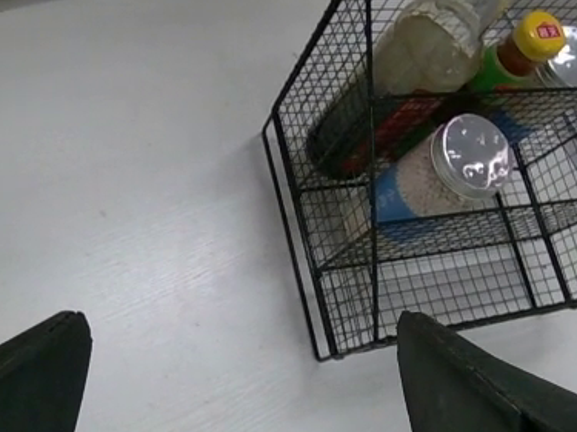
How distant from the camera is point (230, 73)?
59.2cm

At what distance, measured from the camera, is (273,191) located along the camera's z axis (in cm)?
56.0

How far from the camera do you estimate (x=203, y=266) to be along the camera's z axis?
51.4cm

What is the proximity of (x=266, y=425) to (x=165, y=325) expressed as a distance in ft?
0.383

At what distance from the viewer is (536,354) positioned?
589 mm

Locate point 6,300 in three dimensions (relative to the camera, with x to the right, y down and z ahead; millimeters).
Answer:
(-219, 65, 454)

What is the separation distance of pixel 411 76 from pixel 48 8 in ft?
1.146

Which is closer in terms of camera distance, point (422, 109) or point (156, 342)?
point (422, 109)

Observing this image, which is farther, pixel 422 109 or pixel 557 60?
pixel 557 60

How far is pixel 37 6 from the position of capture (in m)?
0.553

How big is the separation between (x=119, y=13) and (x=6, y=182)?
0.200 metres

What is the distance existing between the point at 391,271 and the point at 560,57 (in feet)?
0.743

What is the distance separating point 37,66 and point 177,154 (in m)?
0.145

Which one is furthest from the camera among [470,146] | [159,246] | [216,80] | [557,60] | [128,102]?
[216,80]

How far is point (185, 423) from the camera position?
463 mm

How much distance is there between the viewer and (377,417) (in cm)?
51.5

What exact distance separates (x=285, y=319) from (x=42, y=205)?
0.738ft

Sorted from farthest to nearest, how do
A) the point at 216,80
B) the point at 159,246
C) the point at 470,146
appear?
the point at 216,80 > the point at 159,246 > the point at 470,146

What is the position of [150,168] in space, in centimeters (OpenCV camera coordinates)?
(-12.2, -4.2, 53.0)

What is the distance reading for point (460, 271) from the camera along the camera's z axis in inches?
23.38

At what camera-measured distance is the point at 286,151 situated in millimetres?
534

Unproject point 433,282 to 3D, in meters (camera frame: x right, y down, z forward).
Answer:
(0.138, 0.064, 0.580)

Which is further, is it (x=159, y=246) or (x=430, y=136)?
(x=159, y=246)
